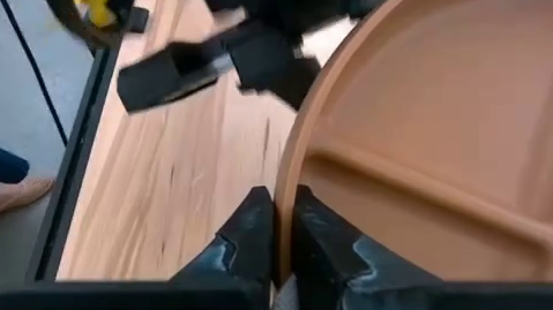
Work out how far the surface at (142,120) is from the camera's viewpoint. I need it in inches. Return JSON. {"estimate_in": 10.8}
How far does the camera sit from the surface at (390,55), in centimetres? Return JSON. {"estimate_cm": 12.5}
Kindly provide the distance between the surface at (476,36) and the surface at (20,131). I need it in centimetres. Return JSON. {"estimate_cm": 129.6}
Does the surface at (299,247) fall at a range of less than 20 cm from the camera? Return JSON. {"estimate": true}
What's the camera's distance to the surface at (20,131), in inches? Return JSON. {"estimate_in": 42.9}
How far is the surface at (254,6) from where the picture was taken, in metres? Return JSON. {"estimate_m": 0.141}
